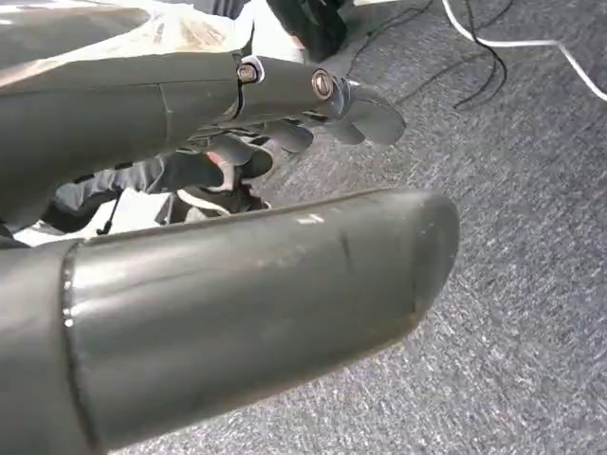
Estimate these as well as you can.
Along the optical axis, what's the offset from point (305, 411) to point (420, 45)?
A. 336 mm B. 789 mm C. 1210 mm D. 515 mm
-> A
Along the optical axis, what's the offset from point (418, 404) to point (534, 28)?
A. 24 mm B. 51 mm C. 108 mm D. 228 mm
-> D
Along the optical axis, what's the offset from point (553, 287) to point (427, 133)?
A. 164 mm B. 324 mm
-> B
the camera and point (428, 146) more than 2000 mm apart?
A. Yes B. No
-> B
